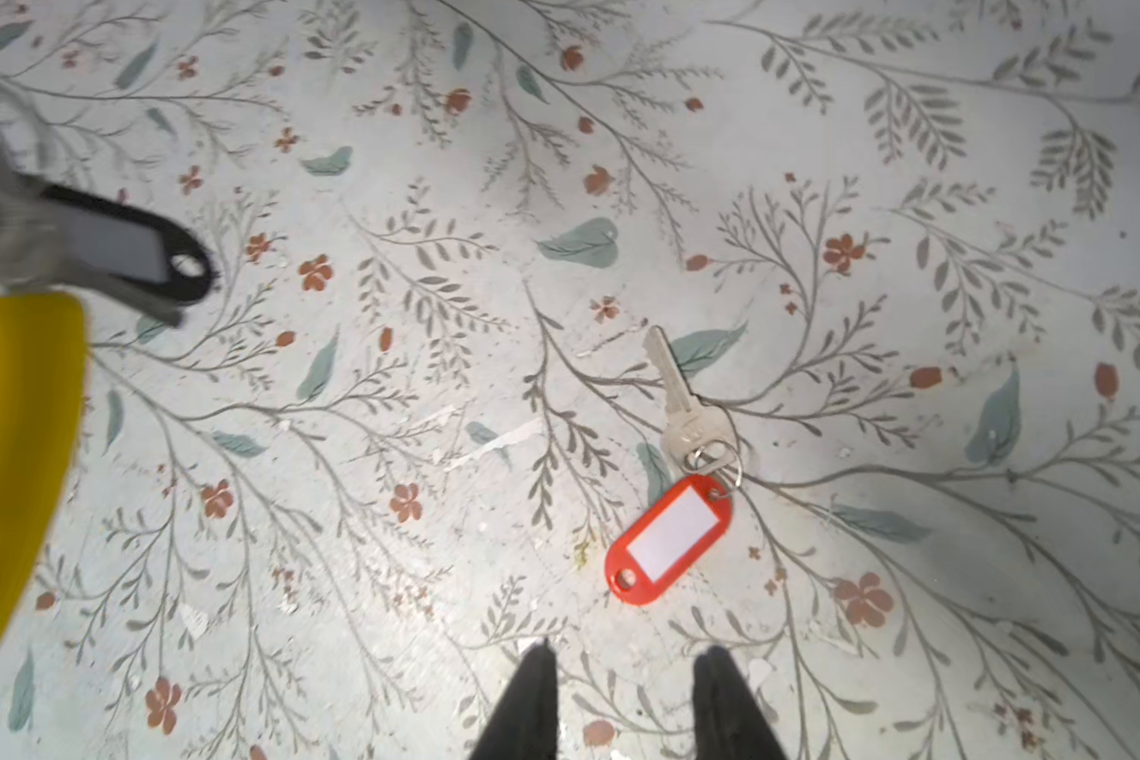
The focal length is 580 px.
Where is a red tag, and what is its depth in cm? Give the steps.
Position in the image: (683, 525)
Edges: (612, 593), (724, 484)
Size in pixels = √((724 - 612)² + (593 - 484)²) = 156 px
True size ≈ 5.1 cm
Depth = focal length × true size / size in pixels = 580 × 5.1 / 156 = 19.0 cm
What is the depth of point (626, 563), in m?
0.195
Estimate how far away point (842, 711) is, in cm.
17.4
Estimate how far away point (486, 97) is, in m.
0.251
